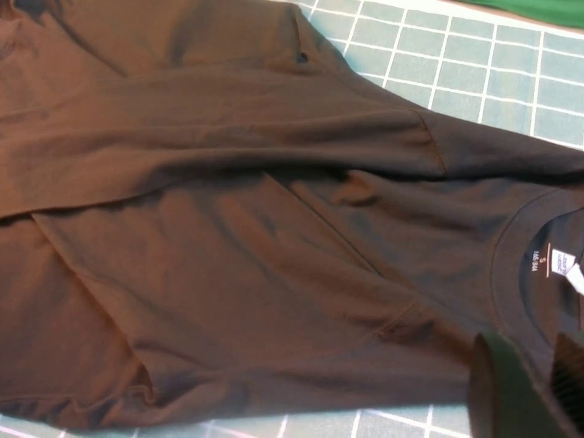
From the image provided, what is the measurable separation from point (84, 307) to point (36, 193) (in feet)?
0.39

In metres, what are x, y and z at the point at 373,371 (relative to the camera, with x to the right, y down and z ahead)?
(0.059, 0.111, 0.397)

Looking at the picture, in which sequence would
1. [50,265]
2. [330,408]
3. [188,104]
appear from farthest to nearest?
[188,104] → [50,265] → [330,408]

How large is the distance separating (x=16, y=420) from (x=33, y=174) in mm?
211

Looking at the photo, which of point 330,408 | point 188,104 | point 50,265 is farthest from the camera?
point 188,104

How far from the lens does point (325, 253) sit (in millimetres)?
449

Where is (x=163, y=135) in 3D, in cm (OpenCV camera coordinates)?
(-11.6, -7.6, 51.5)

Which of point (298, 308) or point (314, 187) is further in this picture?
point (314, 187)

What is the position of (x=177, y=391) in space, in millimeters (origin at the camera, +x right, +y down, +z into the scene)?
(-81, 122, 397)

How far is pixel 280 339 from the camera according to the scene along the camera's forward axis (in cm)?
41.4

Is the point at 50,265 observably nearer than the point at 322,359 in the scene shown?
No

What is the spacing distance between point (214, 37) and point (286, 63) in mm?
87

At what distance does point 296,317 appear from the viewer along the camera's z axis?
0.42 m

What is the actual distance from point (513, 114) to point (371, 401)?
0.31 metres

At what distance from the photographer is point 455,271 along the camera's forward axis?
1.428 ft

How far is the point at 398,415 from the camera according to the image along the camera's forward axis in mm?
382

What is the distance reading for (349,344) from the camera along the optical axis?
0.41 meters

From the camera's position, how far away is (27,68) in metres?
0.58

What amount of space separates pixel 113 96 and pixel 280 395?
0.33m

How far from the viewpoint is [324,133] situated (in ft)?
1.67

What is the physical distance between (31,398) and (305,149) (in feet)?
0.94

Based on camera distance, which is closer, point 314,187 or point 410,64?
point 314,187

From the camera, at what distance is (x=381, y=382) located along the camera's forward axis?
392 mm
